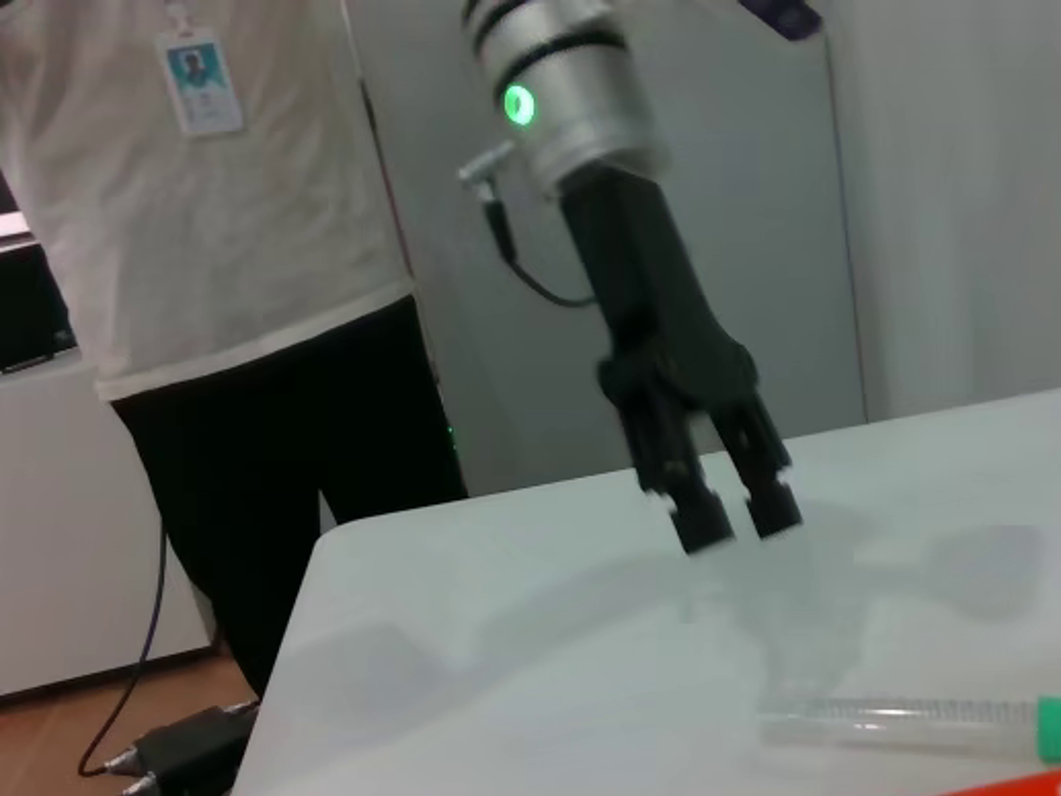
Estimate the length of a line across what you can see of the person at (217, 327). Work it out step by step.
Physical size: about 34.3 cm
Edge pixels: (90, 361), (410, 278)
Apparent size = sqrt((410 - 90)^2 + (361 - 278)^2) = 331 px
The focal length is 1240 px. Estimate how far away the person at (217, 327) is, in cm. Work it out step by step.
Depth = focal length * physical size / apparent size = 1240 * 34.3 / 331 = 128.5 cm
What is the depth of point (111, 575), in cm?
209.0
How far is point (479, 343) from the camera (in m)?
2.080
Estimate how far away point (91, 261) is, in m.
1.172
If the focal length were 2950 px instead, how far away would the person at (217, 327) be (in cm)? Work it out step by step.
Depth = focal length * physical size / apparent size = 2950 * 34.3 / 331 = 305.7 cm
